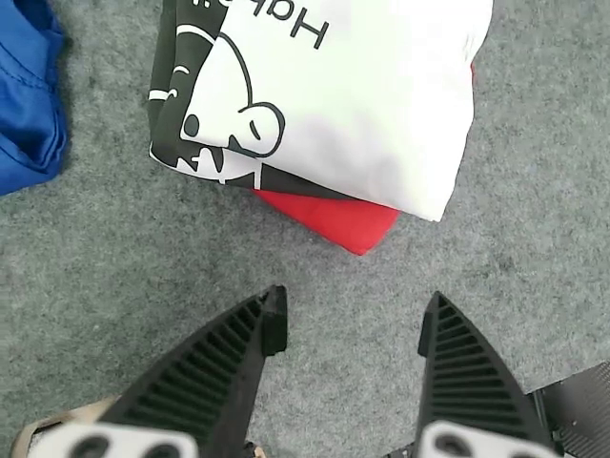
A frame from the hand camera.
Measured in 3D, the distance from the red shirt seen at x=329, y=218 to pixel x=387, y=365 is 0.114 metres.
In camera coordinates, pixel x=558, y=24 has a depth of 0.332 metres.
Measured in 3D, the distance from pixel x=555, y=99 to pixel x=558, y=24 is 0.059 metres.
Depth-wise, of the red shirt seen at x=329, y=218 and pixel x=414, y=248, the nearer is the red shirt seen at x=329, y=218.
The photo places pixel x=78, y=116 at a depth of 0.245 metres.
